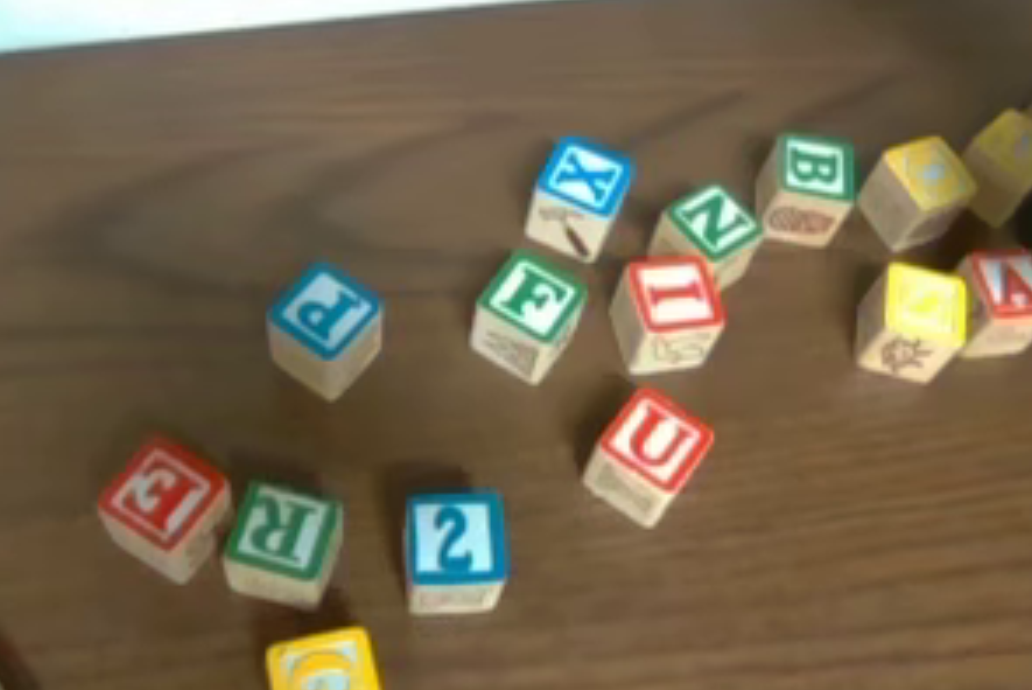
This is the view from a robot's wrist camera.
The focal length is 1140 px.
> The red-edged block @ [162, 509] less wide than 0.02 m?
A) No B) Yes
A
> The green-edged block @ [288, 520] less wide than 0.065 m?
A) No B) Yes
B
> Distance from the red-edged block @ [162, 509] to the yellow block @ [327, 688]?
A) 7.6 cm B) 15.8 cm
A
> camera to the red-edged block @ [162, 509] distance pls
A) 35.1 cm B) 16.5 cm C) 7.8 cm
A
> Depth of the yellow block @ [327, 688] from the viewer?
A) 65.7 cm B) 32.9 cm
B
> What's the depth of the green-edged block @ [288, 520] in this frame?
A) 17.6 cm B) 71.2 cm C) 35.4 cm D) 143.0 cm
C
